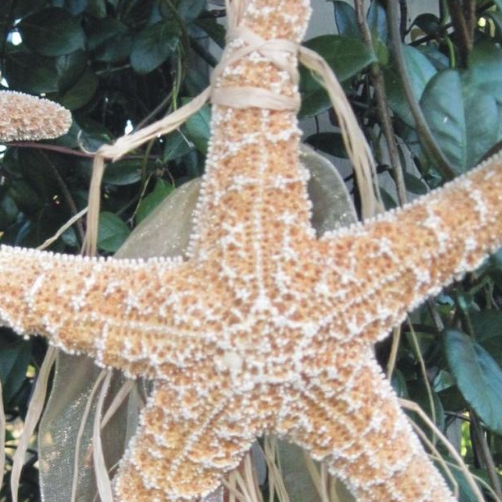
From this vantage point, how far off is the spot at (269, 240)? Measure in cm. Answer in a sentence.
The range from the camera to the spot at (269, 240) is 34.8 cm.
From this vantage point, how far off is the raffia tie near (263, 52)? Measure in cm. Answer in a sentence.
The range from the camera to the raffia tie near (263, 52) is 34.4 cm.
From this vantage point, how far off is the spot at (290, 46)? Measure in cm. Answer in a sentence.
The range from the camera to the spot at (290, 46) is 34.5 cm.
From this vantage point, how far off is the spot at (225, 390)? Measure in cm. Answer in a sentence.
The range from the camera to the spot at (225, 390) is 35.4 cm.
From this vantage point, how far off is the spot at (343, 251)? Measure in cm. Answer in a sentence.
The range from the camera to the spot at (343, 251) is 34.8 cm.
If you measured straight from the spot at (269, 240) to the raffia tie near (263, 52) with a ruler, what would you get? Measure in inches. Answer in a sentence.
A string stretched from the spot at (269, 240) to the raffia tie near (263, 52) would measure 2.0 in.
